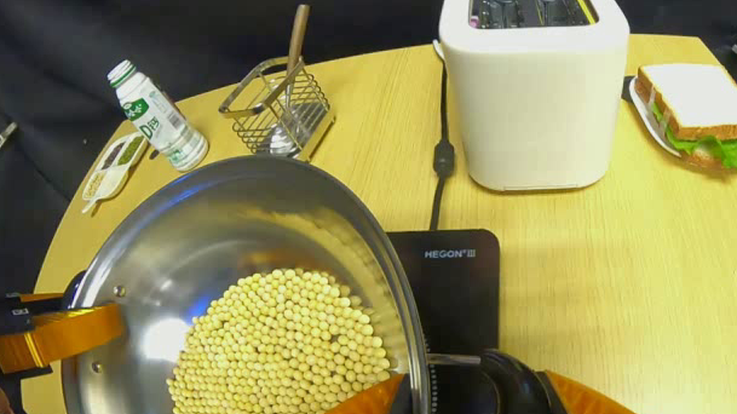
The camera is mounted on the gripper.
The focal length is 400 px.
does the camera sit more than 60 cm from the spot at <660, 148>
no
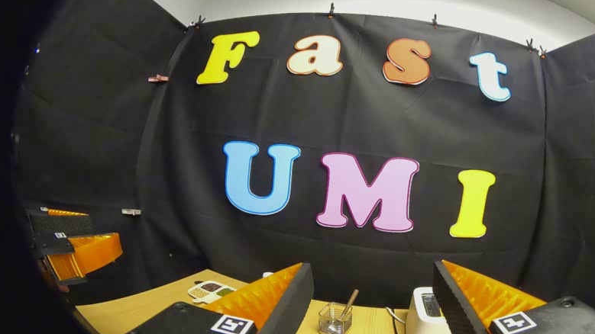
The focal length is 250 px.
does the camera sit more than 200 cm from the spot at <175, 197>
no
